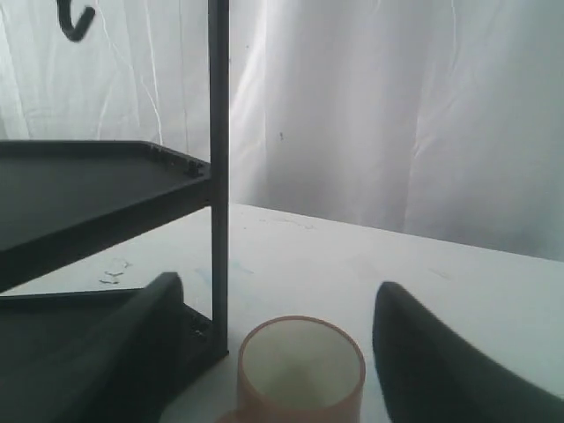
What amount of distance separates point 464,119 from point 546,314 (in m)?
0.278

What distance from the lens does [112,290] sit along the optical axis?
44.6 cm

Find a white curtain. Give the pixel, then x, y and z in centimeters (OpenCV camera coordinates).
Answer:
[397,106], at (17.1, -12.8, 64.2)

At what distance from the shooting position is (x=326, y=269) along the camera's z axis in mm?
537

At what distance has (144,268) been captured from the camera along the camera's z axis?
0.517m

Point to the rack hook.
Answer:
(75,33)

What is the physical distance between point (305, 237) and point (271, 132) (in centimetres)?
19.6

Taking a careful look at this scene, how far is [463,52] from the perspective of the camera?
592mm

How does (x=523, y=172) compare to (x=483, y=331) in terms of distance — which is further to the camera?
(x=523, y=172)

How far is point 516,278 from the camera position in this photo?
21.26 inches

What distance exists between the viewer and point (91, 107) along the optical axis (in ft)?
2.609

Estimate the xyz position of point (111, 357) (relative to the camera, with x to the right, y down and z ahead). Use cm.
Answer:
(-2.9, 2.8, 7.5)

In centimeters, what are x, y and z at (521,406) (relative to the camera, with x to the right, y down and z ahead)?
(3.6, 3.2, 6.6)

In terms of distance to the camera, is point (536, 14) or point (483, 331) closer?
point (483, 331)

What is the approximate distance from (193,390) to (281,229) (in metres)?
0.305

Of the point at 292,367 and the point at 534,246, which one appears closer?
the point at 292,367

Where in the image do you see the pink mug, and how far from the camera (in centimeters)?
[300, 370], 28.3 centimeters

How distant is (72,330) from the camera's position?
398mm

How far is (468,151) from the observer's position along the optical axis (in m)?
0.634

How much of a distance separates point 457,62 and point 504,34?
0.205ft
